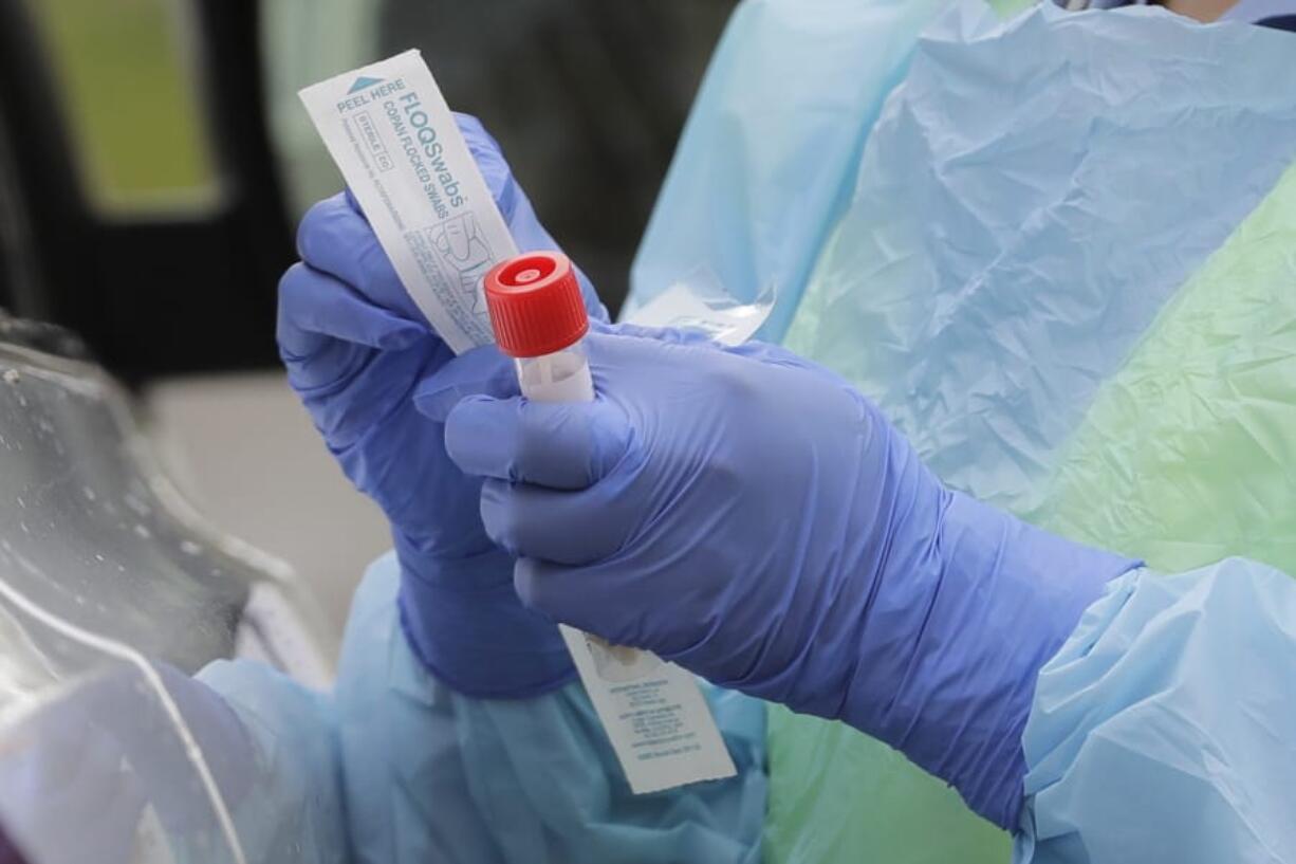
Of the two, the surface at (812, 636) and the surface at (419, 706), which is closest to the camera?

the surface at (812, 636)

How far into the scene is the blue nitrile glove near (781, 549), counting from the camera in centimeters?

about 54.2 centimetres

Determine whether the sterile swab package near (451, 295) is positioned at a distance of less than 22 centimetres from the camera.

no

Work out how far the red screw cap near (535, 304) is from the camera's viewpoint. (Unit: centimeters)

about 49.8 centimetres

